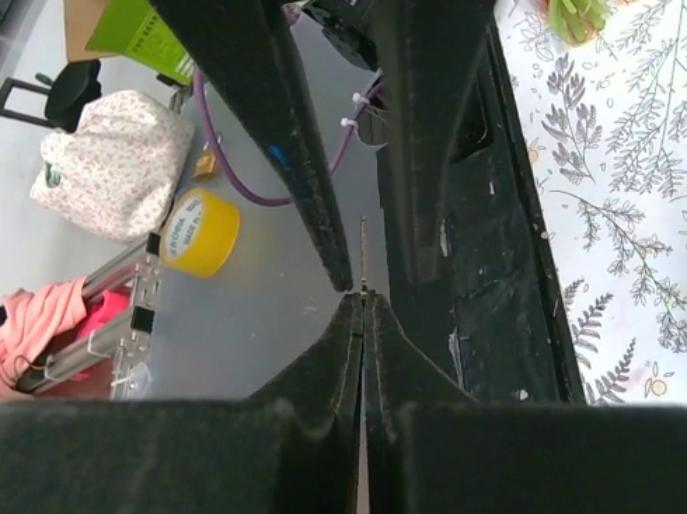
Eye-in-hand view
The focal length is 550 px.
deeper object, point [572, 212] vs point [529, 10] = point [529, 10]
camera depth of point [459, 206] (cm) = 41.1
depth reading for point [60, 95] (cm) = 193.6
